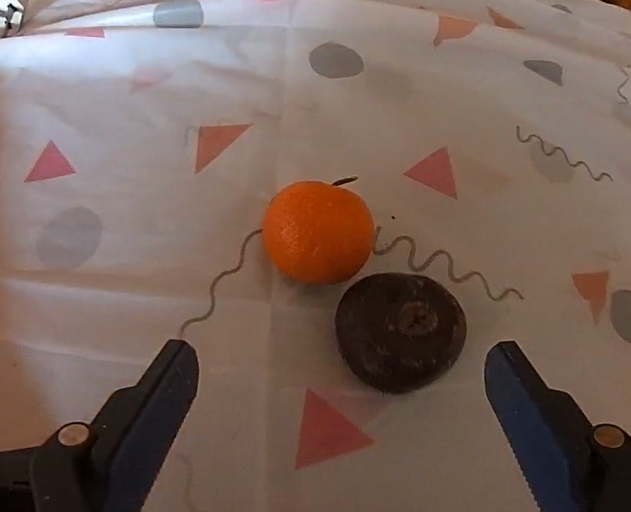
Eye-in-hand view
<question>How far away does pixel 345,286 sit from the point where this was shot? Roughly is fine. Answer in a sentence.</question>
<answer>The camera is 6 inches from pixel 345,286.</answer>
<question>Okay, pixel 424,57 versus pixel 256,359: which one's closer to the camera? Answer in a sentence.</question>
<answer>The nearer one is pixel 256,359.</answer>
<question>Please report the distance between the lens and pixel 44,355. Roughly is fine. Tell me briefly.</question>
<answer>About 5 inches.</answer>
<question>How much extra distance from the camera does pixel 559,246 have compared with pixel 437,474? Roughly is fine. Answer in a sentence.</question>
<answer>The gap is 2 inches.</answer>
